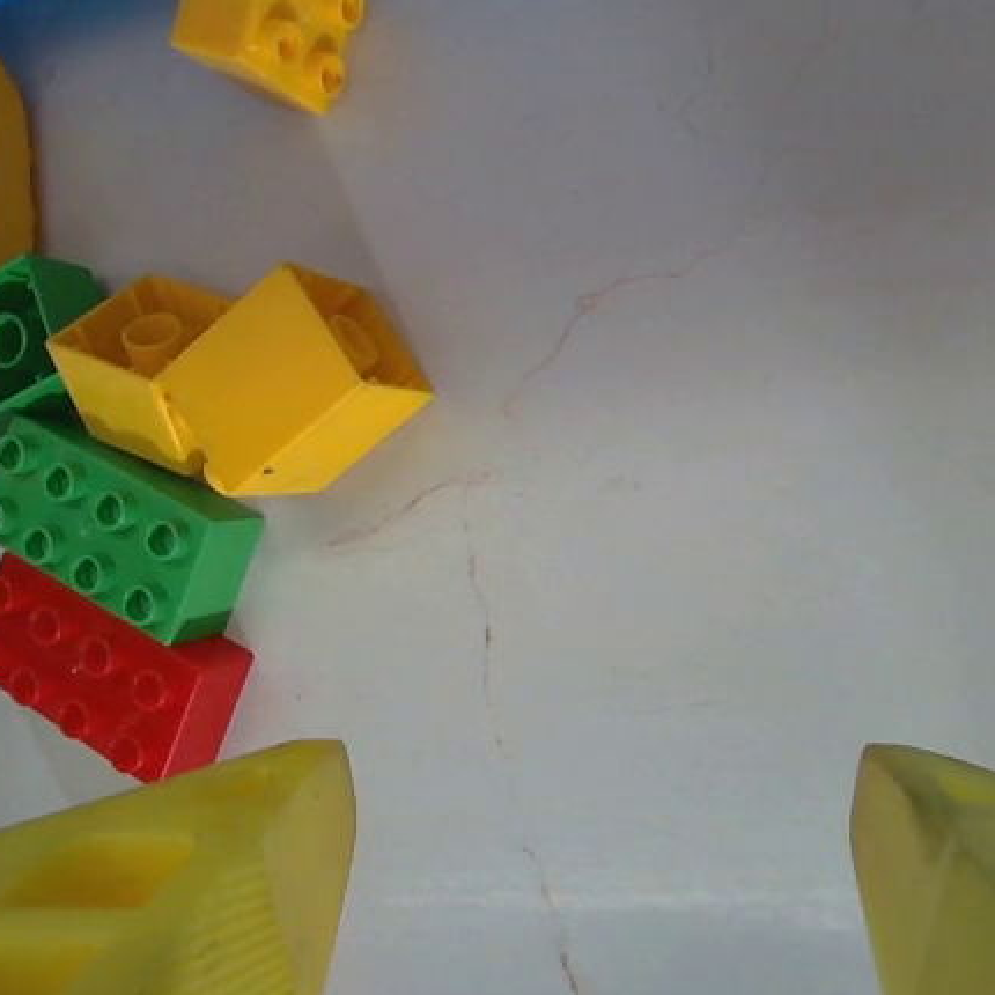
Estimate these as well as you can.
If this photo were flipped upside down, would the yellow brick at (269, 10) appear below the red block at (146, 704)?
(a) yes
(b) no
(a)
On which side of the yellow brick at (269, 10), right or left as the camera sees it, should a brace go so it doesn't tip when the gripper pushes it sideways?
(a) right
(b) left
(b)
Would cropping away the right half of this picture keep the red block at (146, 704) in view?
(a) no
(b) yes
(b)
